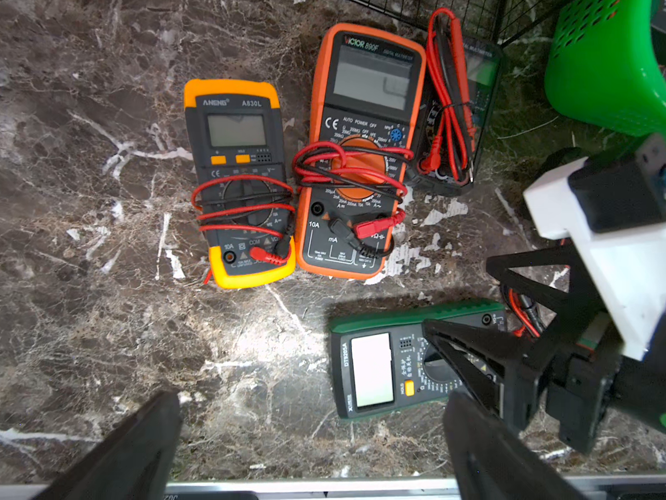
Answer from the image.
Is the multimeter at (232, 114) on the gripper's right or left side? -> Looks like left.
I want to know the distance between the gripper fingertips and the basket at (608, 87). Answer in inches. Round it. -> Roughly 11 in.
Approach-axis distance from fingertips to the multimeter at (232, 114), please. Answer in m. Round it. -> 0.16 m or so.
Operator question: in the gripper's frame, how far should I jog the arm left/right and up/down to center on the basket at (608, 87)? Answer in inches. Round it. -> Shift 8 in to the right and 4 in up.
